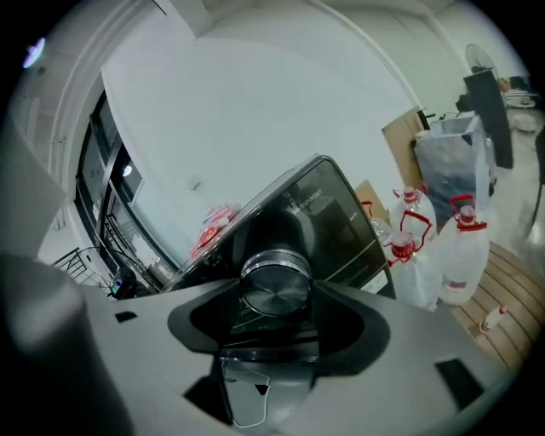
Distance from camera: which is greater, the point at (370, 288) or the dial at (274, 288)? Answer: The point at (370, 288).
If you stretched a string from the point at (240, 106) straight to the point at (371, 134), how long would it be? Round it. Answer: 92 cm.
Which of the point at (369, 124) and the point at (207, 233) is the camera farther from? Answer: The point at (369, 124).
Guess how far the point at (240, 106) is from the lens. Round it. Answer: 67 cm.
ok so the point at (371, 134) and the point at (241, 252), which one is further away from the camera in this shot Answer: The point at (371, 134).
